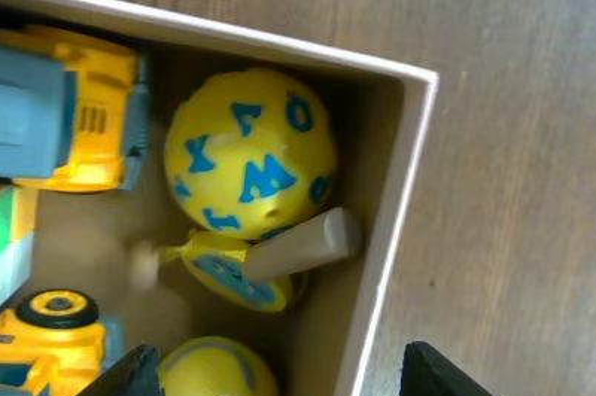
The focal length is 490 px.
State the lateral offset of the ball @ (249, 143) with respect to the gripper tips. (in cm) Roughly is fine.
1 centimetre to the left
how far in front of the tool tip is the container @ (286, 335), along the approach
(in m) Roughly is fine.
0.11 metres
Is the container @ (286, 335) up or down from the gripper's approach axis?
down
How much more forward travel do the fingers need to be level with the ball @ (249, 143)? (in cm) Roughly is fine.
8 centimetres
